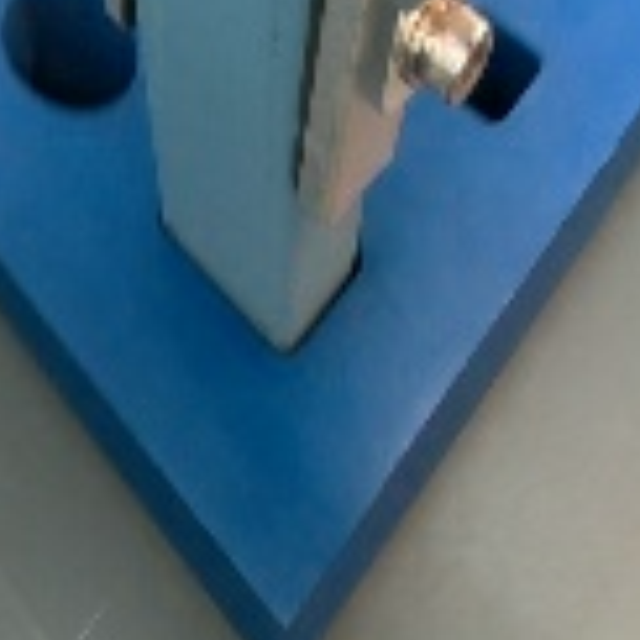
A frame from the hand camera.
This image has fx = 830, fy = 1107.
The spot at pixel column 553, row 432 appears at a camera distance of 23 cm.
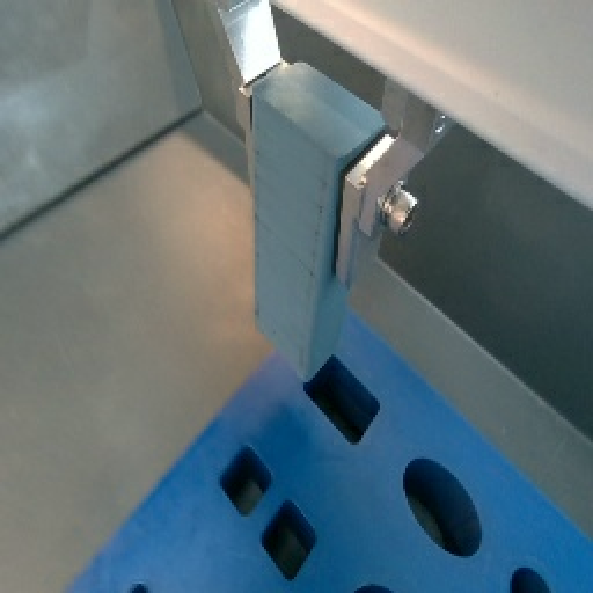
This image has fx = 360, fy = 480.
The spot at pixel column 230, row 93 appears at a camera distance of 40 cm.
